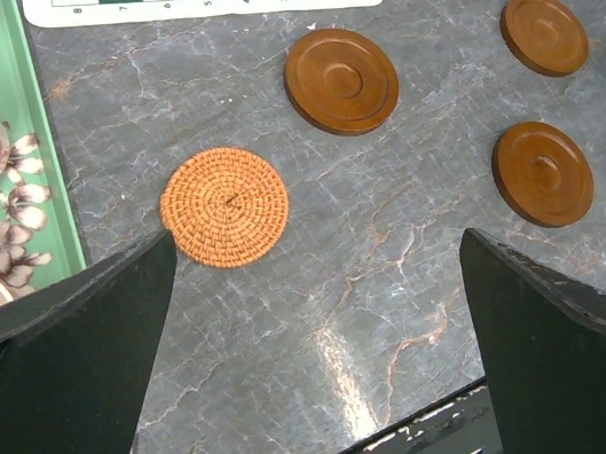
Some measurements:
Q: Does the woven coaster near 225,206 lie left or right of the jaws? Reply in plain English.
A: To center on the woven coaster near 225,206, the arm must translate left.
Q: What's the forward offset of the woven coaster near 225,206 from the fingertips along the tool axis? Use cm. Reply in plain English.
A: Along the tool axis, the woven coaster near 225,206 sits beyond the tool tip by 15.1 centimeters.
